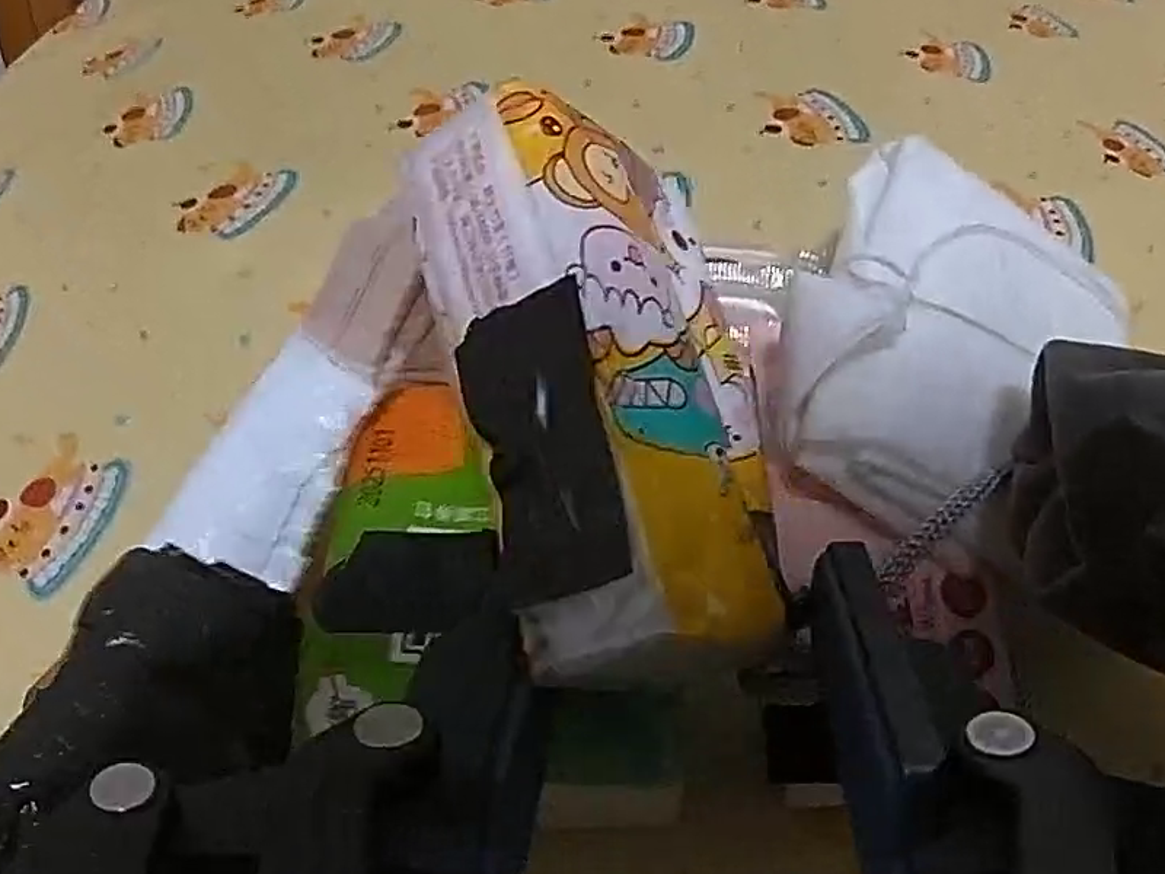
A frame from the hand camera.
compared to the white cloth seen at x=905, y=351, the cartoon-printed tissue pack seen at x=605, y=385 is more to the left in this shot.
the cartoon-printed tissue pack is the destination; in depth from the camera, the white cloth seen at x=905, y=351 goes closer
